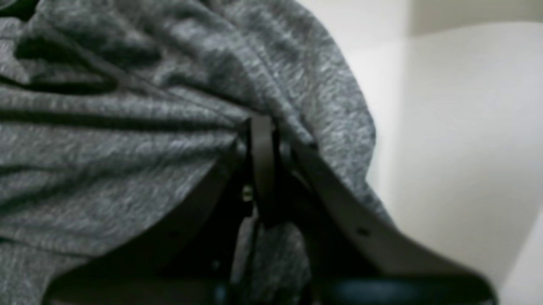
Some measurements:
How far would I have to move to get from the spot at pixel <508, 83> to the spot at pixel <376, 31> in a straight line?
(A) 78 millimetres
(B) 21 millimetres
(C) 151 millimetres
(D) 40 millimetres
A

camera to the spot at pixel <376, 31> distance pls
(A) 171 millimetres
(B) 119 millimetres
B

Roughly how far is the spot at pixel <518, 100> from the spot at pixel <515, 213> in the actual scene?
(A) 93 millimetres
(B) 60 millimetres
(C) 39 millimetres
B

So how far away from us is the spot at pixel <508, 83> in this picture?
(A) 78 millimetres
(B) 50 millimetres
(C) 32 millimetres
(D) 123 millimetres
D

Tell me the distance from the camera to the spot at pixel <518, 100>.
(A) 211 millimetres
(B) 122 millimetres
B

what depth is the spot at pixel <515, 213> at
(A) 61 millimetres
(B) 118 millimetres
B

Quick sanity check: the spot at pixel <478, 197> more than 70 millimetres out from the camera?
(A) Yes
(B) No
A

